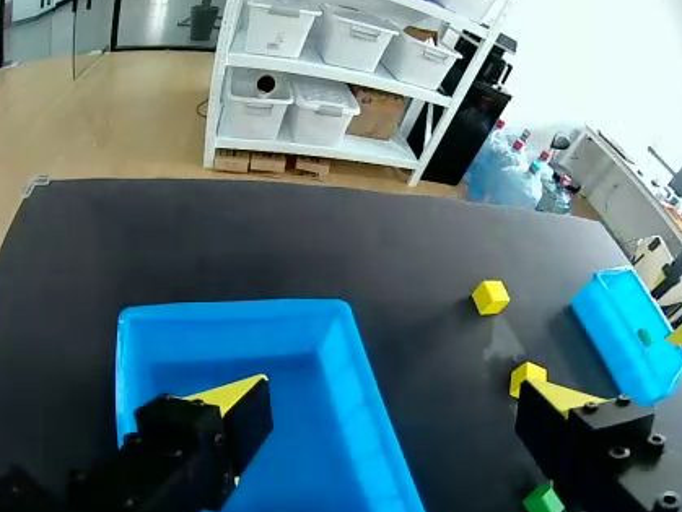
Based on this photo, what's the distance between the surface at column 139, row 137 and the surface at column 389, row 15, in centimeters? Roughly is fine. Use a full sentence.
distance from the surface at column 139, row 137 to the surface at column 389, row 15 is roughly 147 cm

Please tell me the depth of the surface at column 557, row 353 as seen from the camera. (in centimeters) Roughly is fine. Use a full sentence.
From the viewpoint of this photo, the surface at column 557, row 353 is 37 cm away.

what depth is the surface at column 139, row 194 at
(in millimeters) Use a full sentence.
The distance between the lens and the surface at column 139, row 194 is 353 mm.

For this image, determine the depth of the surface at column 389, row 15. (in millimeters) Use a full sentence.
The distance between the lens and the surface at column 389, row 15 is 1472 mm.

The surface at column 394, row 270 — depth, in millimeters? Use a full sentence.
From the viewpoint of this photo, the surface at column 394, row 270 is 392 mm away.

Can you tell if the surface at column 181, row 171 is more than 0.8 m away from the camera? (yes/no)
Yes

